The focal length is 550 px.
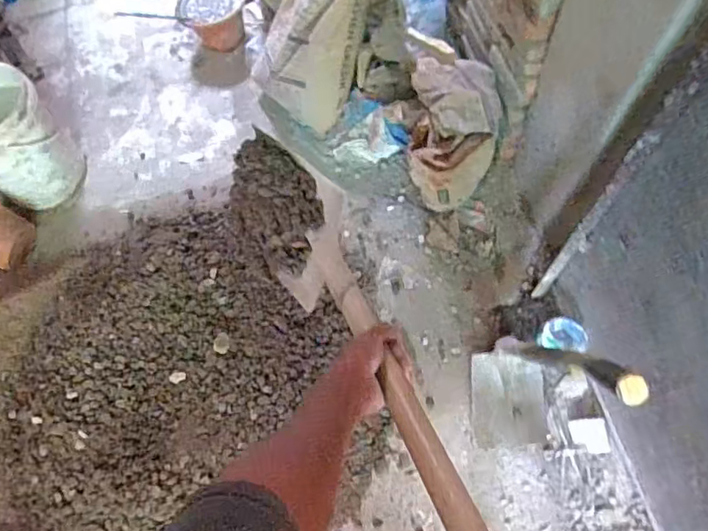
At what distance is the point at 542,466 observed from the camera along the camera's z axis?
50.22 inches

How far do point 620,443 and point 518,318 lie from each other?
36.3 centimetres

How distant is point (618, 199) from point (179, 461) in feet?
3.564

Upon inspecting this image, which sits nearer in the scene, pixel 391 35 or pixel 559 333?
pixel 559 333

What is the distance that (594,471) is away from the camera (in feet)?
4.195

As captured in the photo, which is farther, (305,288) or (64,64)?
(64,64)

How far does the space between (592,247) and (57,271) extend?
4.589 feet

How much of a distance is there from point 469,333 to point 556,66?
0.646m

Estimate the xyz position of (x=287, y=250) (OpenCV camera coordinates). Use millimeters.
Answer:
(-114, -26, 925)

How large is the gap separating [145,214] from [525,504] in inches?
50.51

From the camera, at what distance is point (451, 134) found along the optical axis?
1272 millimetres

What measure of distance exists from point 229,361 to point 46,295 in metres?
0.589

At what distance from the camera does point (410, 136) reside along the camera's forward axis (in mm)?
1488

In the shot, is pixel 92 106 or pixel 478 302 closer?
pixel 478 302

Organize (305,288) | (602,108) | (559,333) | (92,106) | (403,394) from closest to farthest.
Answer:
(403,394), (305,288), (602,108), (559,333), (92,106)

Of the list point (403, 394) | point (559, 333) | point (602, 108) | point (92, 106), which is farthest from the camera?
point (92, 106)

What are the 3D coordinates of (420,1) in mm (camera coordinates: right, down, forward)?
(177, -711, 1504)

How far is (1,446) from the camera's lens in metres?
1.314

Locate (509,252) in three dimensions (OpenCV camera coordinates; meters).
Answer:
(0.418, -0.034, 1.508)

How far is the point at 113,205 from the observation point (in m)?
1.639

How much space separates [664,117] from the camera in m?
0.899

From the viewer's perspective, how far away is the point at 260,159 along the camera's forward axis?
920 mm

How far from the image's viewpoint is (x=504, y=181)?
4.906 feet
